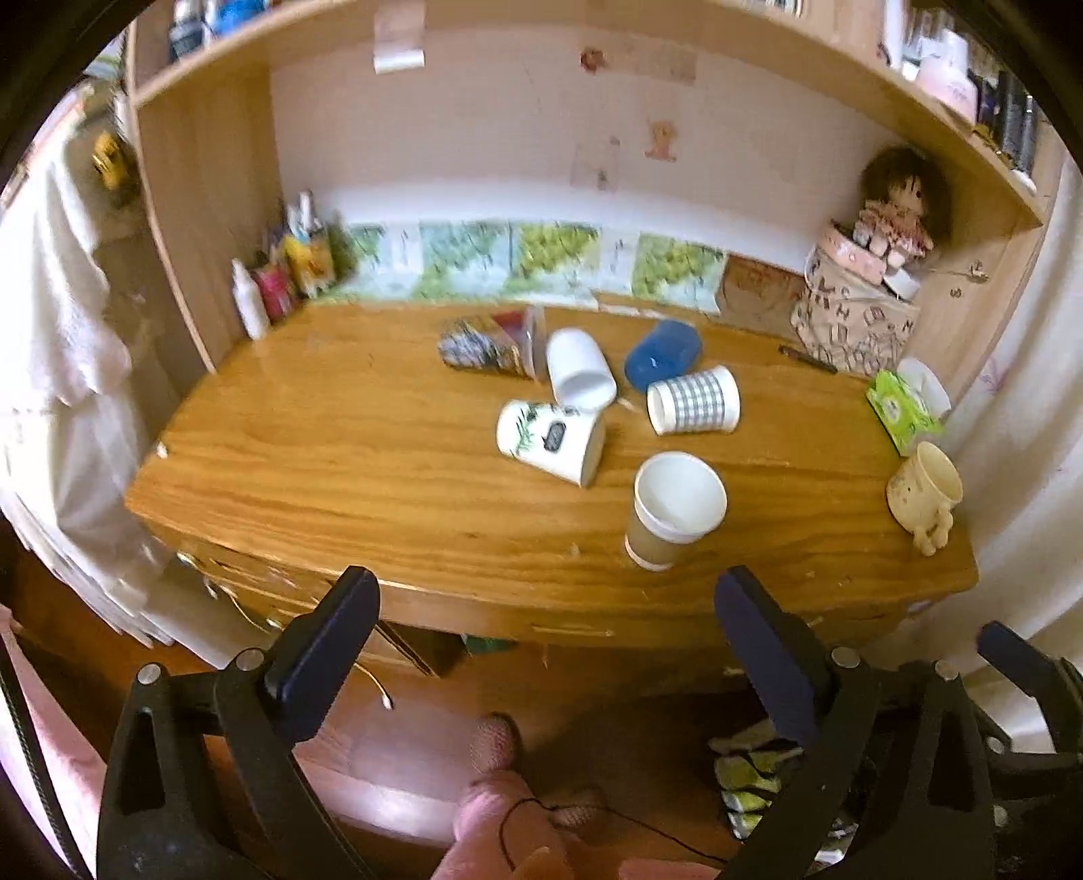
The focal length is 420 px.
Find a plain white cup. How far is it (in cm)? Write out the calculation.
Pixel: (579, 369)
Edges: (549, 376), (606, 363)
Size in the image = sqrt((606 - 549)^2 + (376 - 363)^2) = 58 px
Actual size: about 6.2 cm
Depth = focal length * actual size / size in the image = 420 * 6.2 / 58 = 44.9 cm
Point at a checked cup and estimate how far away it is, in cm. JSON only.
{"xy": [693, 400], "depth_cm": 40.3}
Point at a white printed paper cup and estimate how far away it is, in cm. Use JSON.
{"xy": [549, 440], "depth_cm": 35.5}
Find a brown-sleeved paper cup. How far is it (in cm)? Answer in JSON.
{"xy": [673, 510], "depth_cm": 29.6}
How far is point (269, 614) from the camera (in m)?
0.567
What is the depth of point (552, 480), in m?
0.393
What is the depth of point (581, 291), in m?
0.645
